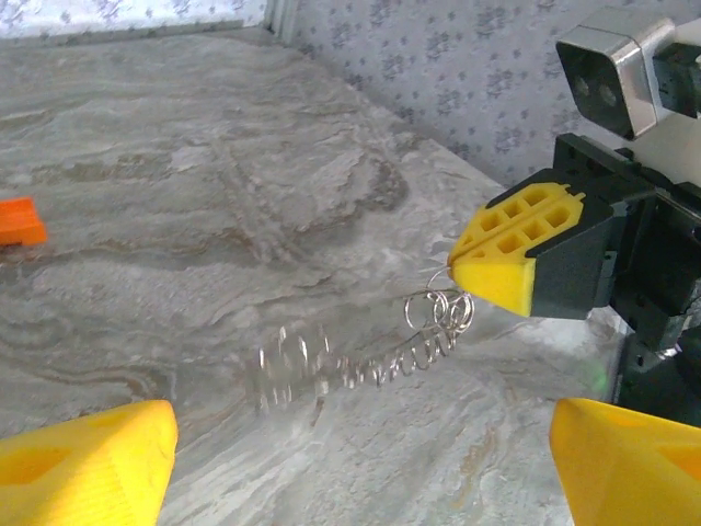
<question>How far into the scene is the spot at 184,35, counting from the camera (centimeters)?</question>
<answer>62.9 cm.</answer>
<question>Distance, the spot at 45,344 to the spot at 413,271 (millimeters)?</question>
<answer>313 mm.</answer>
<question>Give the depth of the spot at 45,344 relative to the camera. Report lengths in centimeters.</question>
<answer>27.5 cm.</answer>
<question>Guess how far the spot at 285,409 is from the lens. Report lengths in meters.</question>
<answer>0.300 m.</answer>
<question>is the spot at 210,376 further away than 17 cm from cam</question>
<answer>Yes.</answer>
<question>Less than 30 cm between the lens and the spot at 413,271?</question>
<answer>No.</answer>
